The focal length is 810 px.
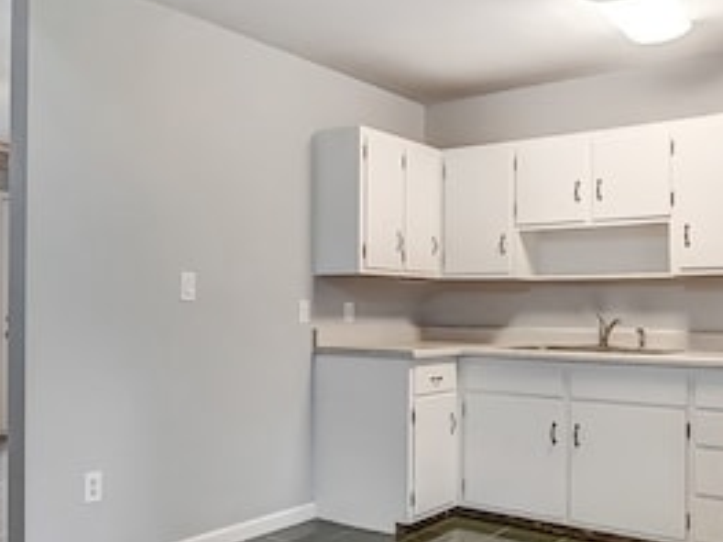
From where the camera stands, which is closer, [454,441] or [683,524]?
[683,524]

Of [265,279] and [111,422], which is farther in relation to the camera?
[265,279]

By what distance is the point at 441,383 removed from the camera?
4.05 meters

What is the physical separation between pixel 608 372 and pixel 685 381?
1.11ft

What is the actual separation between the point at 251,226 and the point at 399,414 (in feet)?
3.76

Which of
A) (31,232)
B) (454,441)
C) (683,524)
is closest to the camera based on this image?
(31,232)

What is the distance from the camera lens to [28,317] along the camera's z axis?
116 inches

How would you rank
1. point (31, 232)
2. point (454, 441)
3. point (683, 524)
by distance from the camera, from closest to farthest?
point (31, 232), point (683, 524), point (454, 441)

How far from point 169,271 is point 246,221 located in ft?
1.74

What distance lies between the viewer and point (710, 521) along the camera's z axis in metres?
3.44

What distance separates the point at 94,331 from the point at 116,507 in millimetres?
718

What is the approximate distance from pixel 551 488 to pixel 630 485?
0.38 metres

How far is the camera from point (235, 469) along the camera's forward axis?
147 inches

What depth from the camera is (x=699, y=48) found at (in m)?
4.01

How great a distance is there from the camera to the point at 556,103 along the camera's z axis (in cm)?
462

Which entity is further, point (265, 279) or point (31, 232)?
point (265, 279)

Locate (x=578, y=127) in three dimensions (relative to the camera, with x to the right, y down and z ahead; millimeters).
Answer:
(1198, -786, 4512)

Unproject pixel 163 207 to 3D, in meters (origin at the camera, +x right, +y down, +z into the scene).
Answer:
(-0.85, -0.27, 3.46)

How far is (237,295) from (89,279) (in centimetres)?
81

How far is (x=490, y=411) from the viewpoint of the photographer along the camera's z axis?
408 centimetres

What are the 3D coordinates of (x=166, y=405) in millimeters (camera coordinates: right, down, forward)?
(-837, 579, 3436)

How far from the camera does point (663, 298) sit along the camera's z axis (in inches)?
165

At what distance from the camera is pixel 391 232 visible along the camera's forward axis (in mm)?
4294
